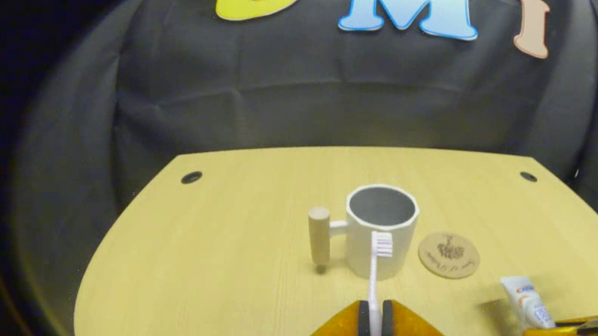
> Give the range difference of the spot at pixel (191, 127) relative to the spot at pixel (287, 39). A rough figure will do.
13 centimetres, approximately.
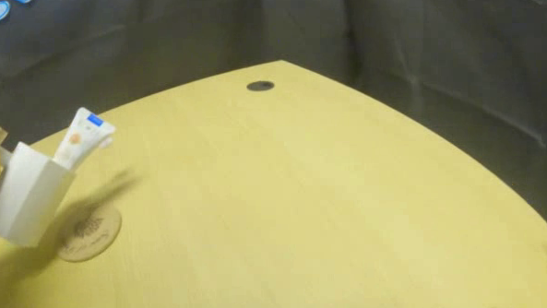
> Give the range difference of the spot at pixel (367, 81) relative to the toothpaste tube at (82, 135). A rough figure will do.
47 centimetres, approximately.
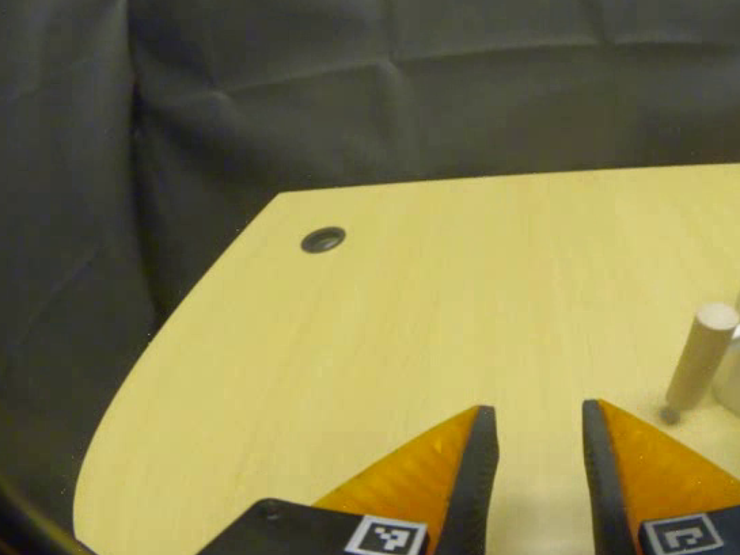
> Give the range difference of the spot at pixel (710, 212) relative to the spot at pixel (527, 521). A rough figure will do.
16 centimetres, approximately.
